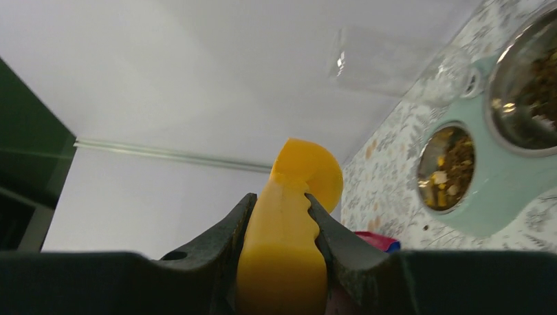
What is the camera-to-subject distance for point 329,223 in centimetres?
10.0

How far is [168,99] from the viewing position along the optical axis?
0.785 meters

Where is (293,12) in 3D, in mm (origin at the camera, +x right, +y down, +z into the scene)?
(26, -244, 504)

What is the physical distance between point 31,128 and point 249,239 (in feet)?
5.928

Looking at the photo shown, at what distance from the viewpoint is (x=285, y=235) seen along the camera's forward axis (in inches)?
3.28

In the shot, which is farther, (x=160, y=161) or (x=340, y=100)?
(x=160, y=161)

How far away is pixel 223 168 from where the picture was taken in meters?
1.084

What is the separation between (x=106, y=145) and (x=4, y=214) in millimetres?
1730

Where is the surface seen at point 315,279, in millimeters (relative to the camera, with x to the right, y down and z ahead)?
(9, 30, 73)

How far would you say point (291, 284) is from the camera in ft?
0.234

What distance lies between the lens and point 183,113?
0.838 meters

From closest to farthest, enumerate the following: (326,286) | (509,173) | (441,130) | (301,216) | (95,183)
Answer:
(326,286) < (301,216) < (509,173) < (441,130) < (95,183)

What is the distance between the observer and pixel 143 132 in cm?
97.3

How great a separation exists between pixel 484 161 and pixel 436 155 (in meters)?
0.114

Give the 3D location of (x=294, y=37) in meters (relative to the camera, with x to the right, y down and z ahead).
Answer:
(0.030, -0.221, 0.550)

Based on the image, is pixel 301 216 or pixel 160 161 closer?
pixel 301 216

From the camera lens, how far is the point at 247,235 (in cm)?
9.1

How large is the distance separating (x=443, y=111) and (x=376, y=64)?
235 mm

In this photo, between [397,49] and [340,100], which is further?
[340,100]

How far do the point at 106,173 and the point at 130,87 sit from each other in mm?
432

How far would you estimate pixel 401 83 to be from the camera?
1.097 ft

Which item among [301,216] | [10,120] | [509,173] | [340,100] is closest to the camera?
[301,216]

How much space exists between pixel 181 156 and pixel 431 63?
0.913 m
